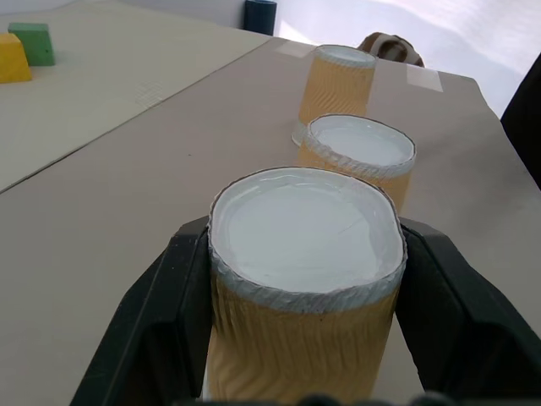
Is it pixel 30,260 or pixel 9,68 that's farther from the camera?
Pixel 9,68.
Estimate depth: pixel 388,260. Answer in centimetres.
7.6cm.
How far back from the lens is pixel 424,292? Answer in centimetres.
7.2cm.
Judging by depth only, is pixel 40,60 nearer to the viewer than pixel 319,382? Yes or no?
No.
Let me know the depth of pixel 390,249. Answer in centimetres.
7.8cm.
